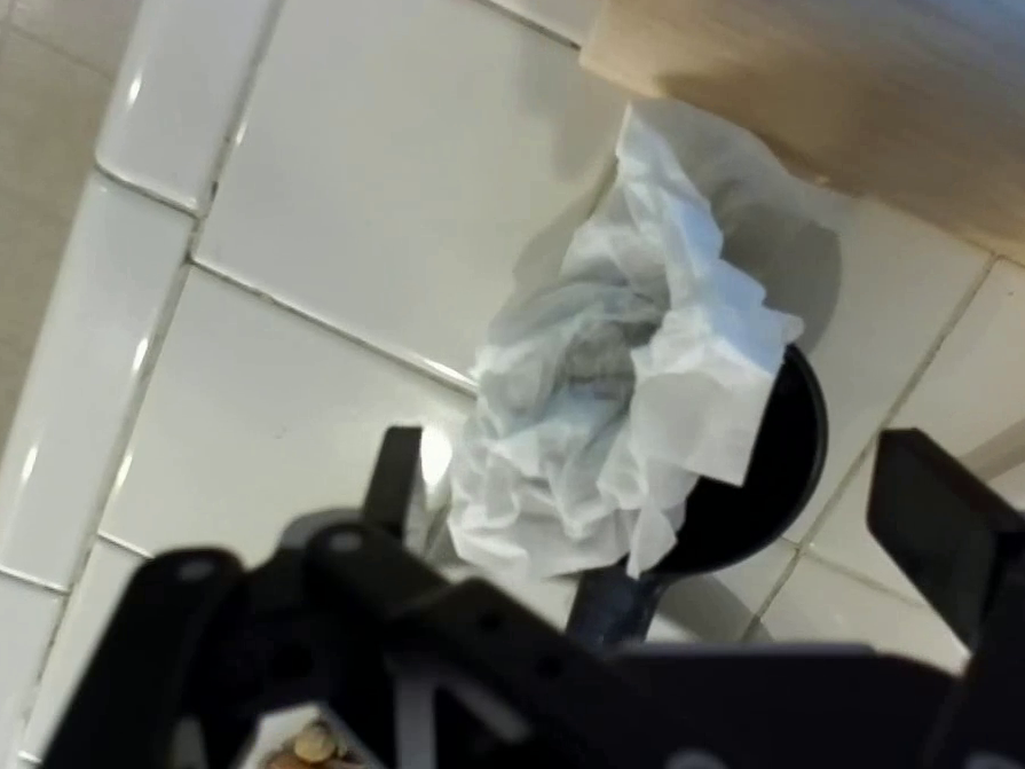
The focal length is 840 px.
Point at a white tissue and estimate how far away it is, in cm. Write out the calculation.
Pixel: (628, 363)
Edge pixels: (549, 576), (724, 123)
Size in pixels = √((724 − 549)² + (576 − 123)²) = 486 px
Physical size ≈ 11.9 cm
Distance from the camera = focal length × physical size ÷ size in pixels = 840 × 11.9 ÷ 486 = 20.6 cm
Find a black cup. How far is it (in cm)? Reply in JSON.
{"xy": [740, 515], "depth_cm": 21.4}
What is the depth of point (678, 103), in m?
0.204
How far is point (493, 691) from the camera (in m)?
0.082
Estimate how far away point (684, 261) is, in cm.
18.2
